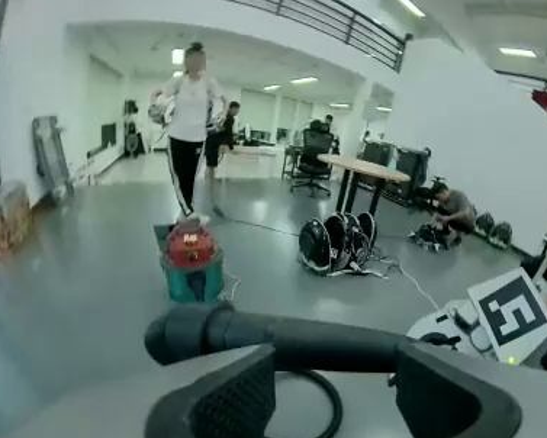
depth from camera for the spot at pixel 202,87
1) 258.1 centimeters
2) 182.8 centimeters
2)
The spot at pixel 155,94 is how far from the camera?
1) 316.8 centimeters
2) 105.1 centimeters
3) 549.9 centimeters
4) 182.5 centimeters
4)
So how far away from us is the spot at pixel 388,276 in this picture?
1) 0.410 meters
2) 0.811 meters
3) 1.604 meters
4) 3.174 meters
3)
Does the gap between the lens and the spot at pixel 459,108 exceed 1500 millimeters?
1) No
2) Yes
2)
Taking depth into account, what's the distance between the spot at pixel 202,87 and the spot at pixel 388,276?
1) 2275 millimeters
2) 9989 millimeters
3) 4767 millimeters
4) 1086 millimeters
1)
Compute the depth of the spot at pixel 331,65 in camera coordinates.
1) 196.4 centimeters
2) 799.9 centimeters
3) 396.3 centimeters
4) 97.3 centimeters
3)
